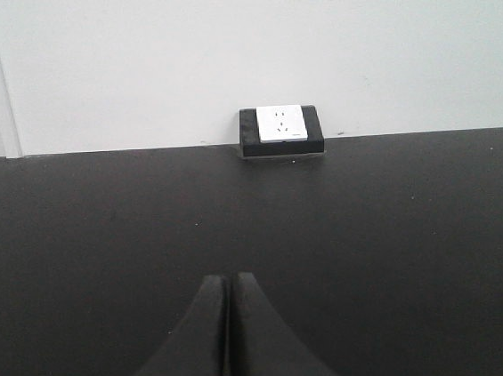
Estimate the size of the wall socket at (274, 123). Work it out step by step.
Actual size ≈ 8.3 cm
Opposite edges: (258, 125), (303, 122)
Size in the image = √((303 − 258)² + (125 − 122)²) = 45 px
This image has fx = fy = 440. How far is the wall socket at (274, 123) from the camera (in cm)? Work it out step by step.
Distance from the camera = focal length × actual size / size in the image = 440 × 8.3 / 45 = 81.2 cm
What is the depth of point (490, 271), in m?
0.423
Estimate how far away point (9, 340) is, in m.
0.354
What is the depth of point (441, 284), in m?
0.405
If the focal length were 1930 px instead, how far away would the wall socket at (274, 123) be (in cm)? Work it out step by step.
Distance from the camera = focal length × actual size / size in the image = 1930 × 8.3 / 45 = 356.0 cm
